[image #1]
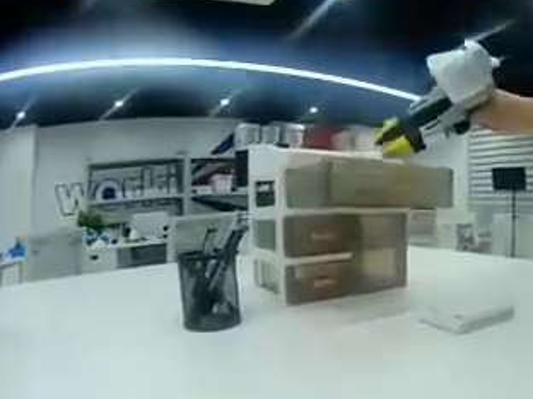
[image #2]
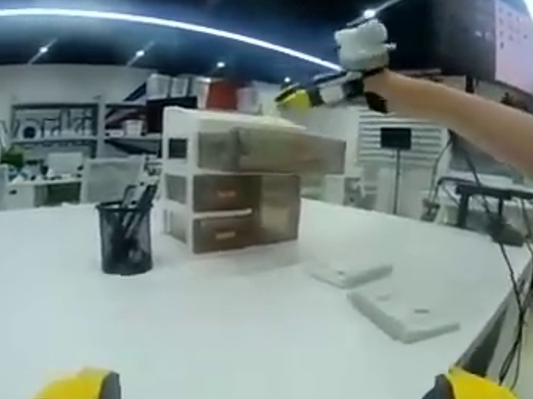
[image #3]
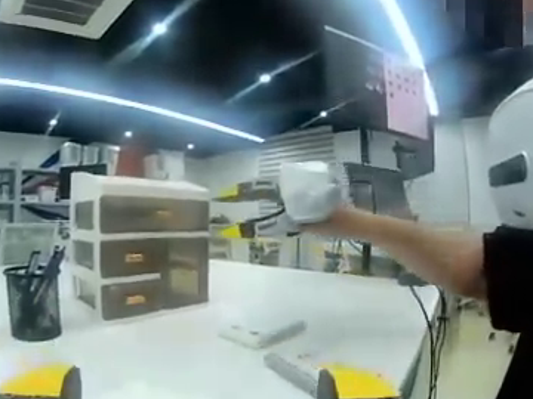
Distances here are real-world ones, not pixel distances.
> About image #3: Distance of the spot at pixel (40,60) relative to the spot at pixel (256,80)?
My estimate is 2.65 metres.
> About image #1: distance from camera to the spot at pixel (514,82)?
The spot at pixel (514,82) sits about 3.88 metres away.
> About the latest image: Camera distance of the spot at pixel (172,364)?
The depth is 0.31 metres.
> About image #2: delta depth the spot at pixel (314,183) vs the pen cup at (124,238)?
That's about 3.90 metres.
